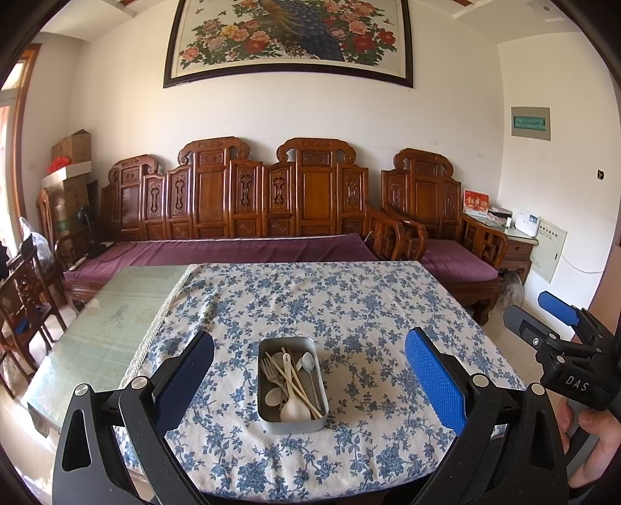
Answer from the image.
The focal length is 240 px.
Behind pixel (470, 94), at a greater camera distance, sits pixel (507, 178), by 24 cm.
Pixel (483, 138) has a depth from the camera of 143 cm.
The estimated depth of pixel (338, 98) from the camera is 132 cm.
In camera coordinates, pixel (370, 86) has a depth of 128 cm.
From the lens, pixel (301, 152) is about 143 cm away.
